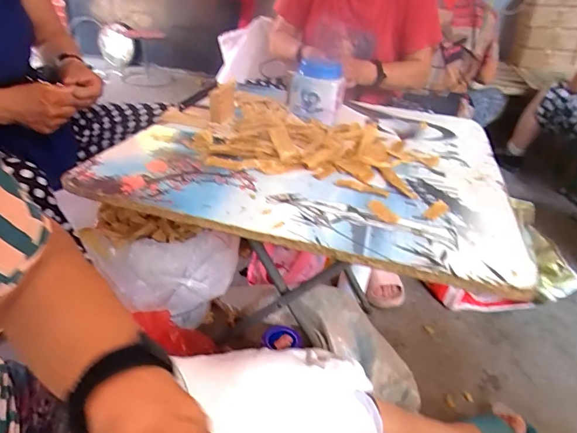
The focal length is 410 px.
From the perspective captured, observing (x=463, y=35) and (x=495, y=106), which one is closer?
(x=463, y=35)

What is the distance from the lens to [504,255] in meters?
0.457

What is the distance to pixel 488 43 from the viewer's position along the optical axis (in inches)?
57.73

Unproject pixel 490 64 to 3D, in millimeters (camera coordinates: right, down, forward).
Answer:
(738, -556, 1491)

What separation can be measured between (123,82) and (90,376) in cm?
271.2

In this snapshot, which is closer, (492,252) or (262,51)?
(492,252)

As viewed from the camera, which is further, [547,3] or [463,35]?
[547,3]

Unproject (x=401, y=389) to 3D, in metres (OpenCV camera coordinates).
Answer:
(0.204, 0.313, 0.740)

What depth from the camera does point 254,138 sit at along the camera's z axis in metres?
0.637

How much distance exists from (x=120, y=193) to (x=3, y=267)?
23.6cm

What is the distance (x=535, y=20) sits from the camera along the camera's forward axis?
2.191 meters

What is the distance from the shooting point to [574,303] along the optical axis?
3.724 feet

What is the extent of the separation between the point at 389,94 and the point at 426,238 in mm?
778

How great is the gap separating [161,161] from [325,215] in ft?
0.845

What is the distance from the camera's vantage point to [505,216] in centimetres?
52.0

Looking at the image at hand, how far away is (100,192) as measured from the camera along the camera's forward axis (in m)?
0.496

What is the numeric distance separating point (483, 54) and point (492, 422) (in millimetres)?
1187

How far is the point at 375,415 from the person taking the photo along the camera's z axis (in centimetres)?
58.9

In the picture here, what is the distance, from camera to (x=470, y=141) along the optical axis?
0.773 meters

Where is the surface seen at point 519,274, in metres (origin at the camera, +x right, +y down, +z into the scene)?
(0.243, 0.061, 0.431)

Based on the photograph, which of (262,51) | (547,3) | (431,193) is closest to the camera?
(431,193)

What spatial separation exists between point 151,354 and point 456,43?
4.720ft

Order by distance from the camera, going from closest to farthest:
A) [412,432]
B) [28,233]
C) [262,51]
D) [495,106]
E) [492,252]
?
1. [28,233]
2. [492,252]
3. [412,432]
4. [262,51]
5. [495,106]
